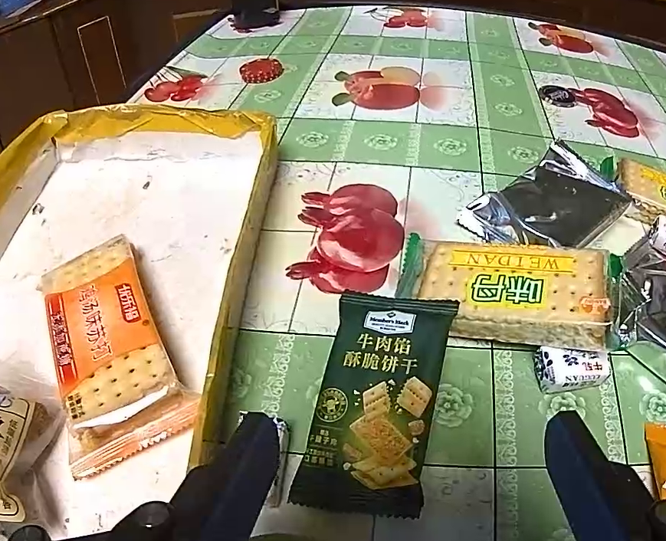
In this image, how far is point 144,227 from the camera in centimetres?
27.3

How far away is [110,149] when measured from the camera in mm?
307

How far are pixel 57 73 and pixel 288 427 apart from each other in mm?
1426

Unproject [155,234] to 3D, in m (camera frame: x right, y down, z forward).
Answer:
(-0.106, -0.022, 0.268)

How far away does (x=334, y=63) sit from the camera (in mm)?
424

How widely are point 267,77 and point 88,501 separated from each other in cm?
36.2

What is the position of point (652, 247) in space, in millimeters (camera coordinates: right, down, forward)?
(188, -16, 235)

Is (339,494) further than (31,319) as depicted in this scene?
No

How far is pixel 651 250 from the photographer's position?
22.3 cm

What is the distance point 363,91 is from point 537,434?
1.003 feet

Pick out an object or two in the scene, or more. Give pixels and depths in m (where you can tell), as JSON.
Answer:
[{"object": "small dark jar", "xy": [254, 4], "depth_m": 0.499}, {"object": "orange cracker pack", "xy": [113, 345], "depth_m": 0.194}, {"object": "yellow-rimmed box", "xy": [235, 283], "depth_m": 0.205}, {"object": "dark green cracker packet", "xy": [377, 398], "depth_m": 0.178}, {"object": "small wrapped candy", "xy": [281, 444]}]

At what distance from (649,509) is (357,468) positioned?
116 mm

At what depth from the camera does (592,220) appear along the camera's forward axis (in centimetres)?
22.3

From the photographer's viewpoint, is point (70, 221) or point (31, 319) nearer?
point (31, 319)

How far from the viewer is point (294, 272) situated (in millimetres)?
246

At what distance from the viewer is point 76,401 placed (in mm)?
177

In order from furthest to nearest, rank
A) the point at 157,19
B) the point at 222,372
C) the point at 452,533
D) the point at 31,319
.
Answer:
the point at 157,19
the point at 31,319
the point at 222,372
the point at 452,533

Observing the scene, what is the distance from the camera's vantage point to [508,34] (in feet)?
1.561
